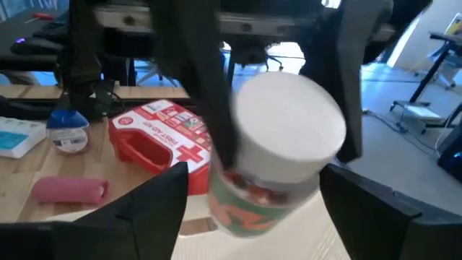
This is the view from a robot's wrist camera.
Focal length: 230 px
Prompt: Which side of the pink roll is its near side to the gripper, left or right, as the camera sees it?
Response: right

Prompt: In the camera image, the white cap @ (287,115) is absent from which side of the pink roll: right or left?
Response: left

Prompt: A rangefinder aimed at the white cap @ (287,115) accidentally measured the pink roll instead. Is the resulting reading for the white cap @ (287,115) too high or too low?
Response: too high

Prompt: Assuming they are the same real size, which would fill more of this camera's frame, the white cap @ (287,115) or the pink roll?
Response: the white cap

Prompt: Cropping slivers off the image's upper edge, which object is lost sooner, the white cap @ (287,115) or the pink roll?
Response: the white cap

